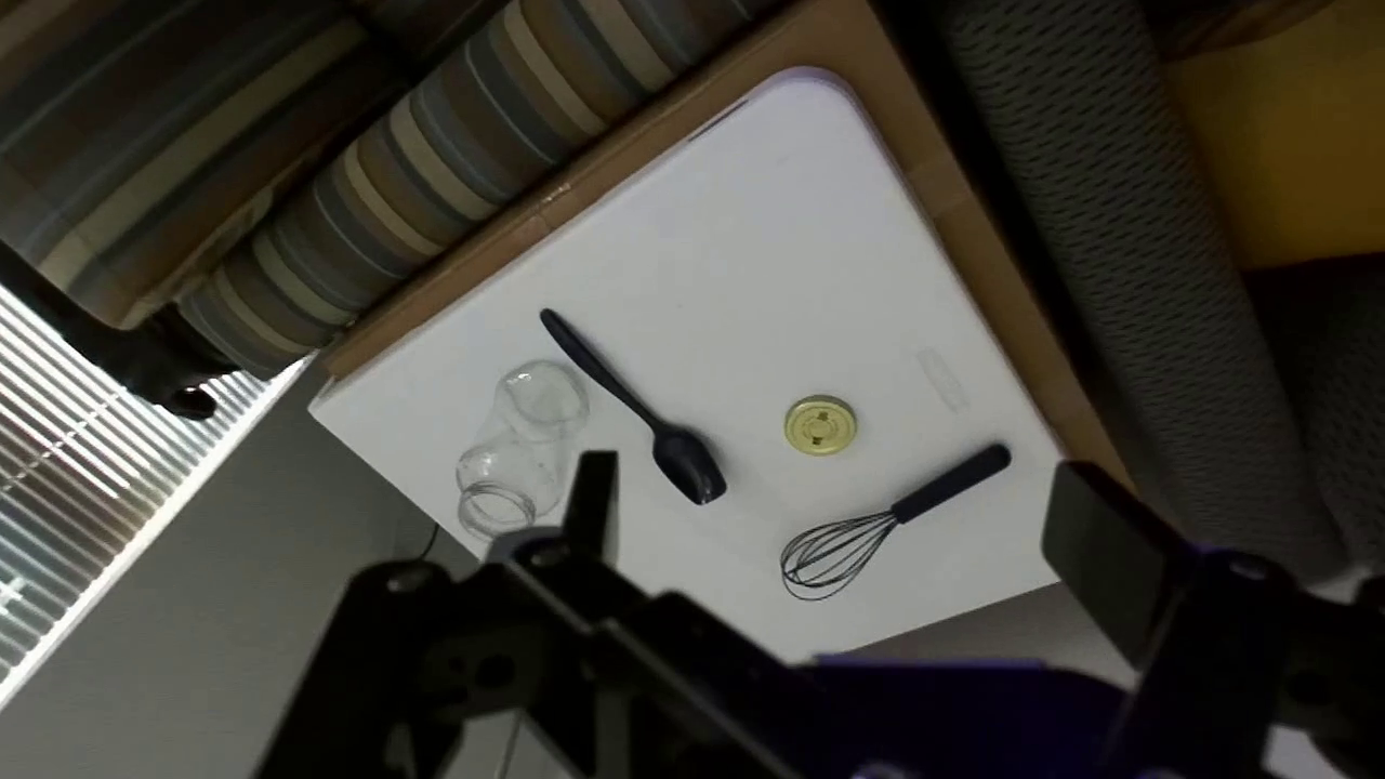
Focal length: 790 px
> How wide is the gold metal lid at (819,423) where the fingers would close on it (inches)?
2.6 inches
> Give the depth of the gold metal lid at (819,423) relative to the camera. Give it in inches.
29.6 inches
> Need depth of the black spoon at (685,461) from the camera. Give it in inches.
30.4 inches
> How much distance lies between the black spoon at (685,461) and the gold metal lid at (819,423), point to point (inches)?
5.3 inches
